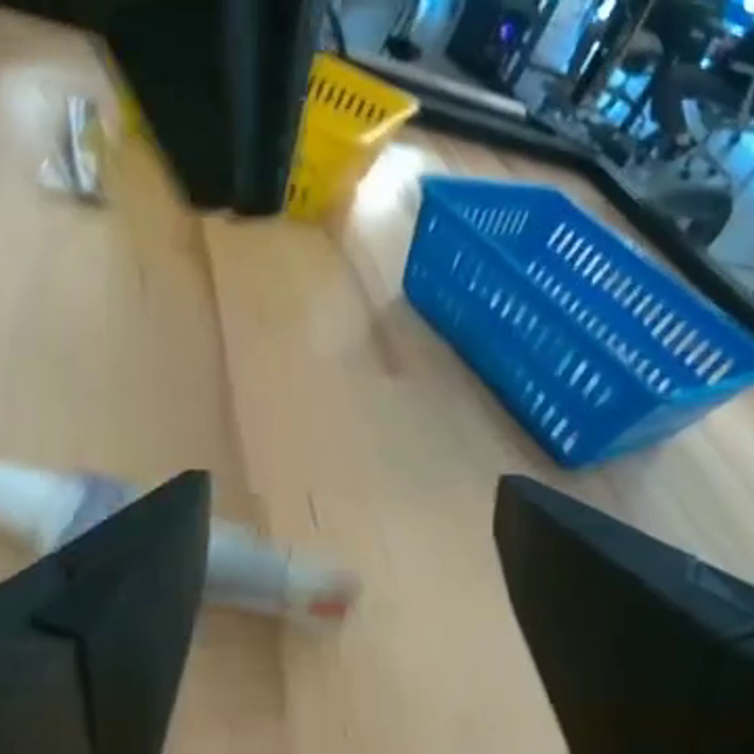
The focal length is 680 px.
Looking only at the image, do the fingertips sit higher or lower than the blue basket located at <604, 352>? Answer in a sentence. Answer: The fingertips are lower in the image.
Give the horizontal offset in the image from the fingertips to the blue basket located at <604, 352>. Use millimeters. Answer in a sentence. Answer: The side offset from the fingertips to the blue basket located at <604, 352> works out to 101 mm to the right.
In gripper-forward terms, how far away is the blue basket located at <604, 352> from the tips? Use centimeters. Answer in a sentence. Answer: Looking down the gripper's axis, the fingertips are behind the blue basket located at <604, 352> by 14.4 cm.
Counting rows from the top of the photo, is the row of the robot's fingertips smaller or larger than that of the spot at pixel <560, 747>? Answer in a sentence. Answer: The row number is smaller for the robot's fingertips.
